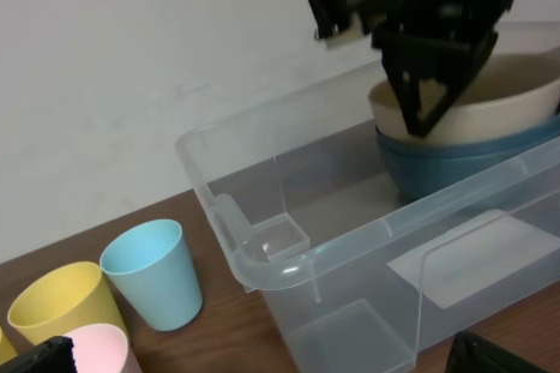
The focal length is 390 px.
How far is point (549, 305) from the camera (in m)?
0.275
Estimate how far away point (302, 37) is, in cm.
56.5
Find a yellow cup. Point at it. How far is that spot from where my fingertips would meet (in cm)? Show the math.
Where the fingertips would meet: pixel (249, 354), depth ≈ 9.5 cm
Yellow cup: pixel (62, 294), depth ≈ 34.7 cm
Forward = object depth - fingertip depth = 34.7 - 9.5 = 25.2 cm
Right of the fingertips ≈ -17.0 cm
Down from the fingertips ≈ 3.6 cm
Total distance = √(forward² + right² + down²) = √(25.2² + (-17.0)² + 3.6²) = 30.6 cm
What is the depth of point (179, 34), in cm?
52.4
